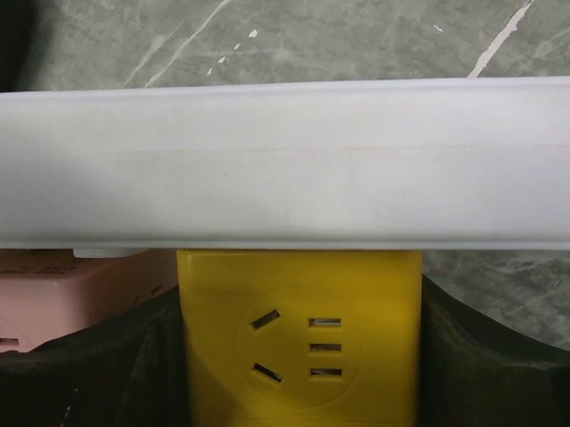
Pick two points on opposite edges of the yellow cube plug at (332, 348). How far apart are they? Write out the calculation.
True span ≈ 4.1 cm
Opposite edges: (187, 348), (418, 348)
Apparent span = 418 - 187 = 231 px
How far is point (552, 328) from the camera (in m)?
0.166
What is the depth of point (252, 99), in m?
0.071
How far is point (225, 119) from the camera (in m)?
0.072
